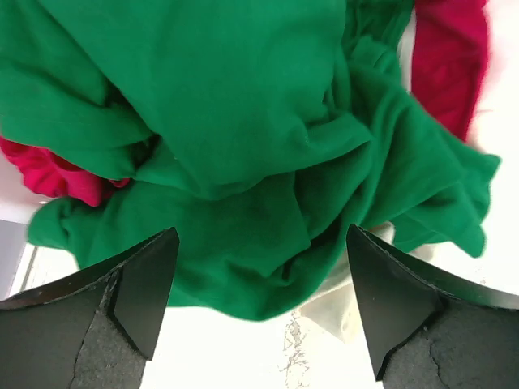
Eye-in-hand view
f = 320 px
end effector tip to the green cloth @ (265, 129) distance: 49 mm.
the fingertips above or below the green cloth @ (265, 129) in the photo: Below.
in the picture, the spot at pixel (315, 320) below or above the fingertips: Below.
